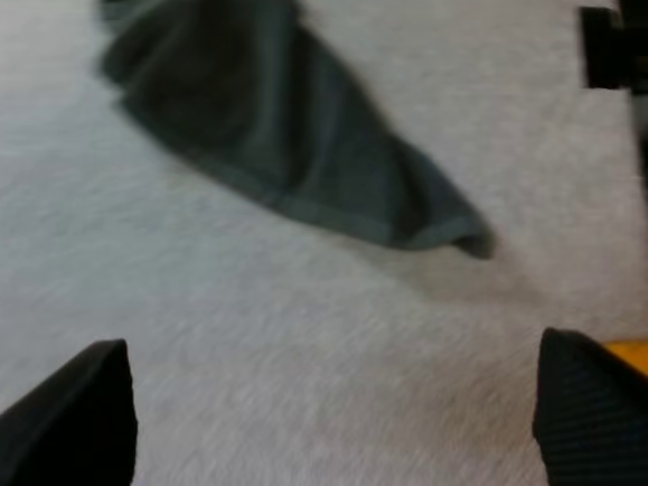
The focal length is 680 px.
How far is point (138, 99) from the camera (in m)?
0.435
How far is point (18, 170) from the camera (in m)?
0.460
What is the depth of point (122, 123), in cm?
47.2
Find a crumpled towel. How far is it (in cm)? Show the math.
Pixel: (269, 127)
Edge pixels: (223, 184), (353, 74)
Span in the image = √((353 - 223)² + (184 - 74)²) = 170 px
Physical span ≈ 10.8 cm
Distance = focal length · physical span / span in the image = 680 · 10.8 / 170 = 43.2 cm
